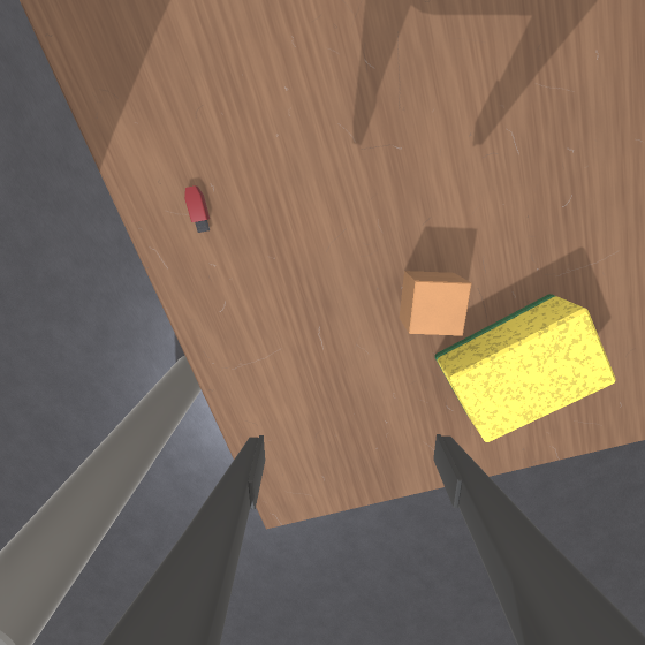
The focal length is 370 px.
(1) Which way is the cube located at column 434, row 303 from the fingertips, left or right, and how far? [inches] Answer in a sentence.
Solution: The lateral offset of the cube located at column 434, row 303 from the gripper fingertips is 2.3 in right.
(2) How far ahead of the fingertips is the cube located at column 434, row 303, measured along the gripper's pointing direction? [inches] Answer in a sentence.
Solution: The along-axis distance from the fingertips to the cube located at column 434, row 303 works out to 4.0 in.
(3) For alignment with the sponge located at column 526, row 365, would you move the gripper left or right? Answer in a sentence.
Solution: The sponge located at column 526, row 365 is positioned to the gripper's right.
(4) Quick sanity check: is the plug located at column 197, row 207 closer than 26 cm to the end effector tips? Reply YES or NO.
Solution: YES
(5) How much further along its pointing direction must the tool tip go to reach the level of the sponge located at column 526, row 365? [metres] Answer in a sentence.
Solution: Moving straight along its axis, the tool tip reaches the level of the sponge located at column 526, row 365 after 0.096 m.
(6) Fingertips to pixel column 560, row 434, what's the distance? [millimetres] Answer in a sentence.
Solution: The gap from the gripper tips to pixel column 560, row 434 is around 243 mm.
